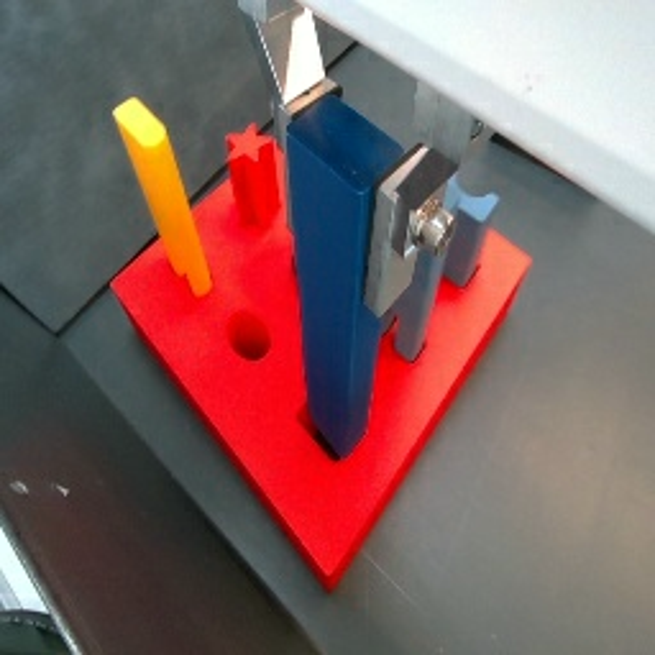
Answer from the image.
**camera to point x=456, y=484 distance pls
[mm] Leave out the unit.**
283

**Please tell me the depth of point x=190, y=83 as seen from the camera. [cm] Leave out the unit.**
40.7

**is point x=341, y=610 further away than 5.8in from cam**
yes

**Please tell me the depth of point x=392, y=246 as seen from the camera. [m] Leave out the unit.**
0.121

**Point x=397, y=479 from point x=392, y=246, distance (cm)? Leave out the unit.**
16.6

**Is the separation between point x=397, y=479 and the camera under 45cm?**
yes

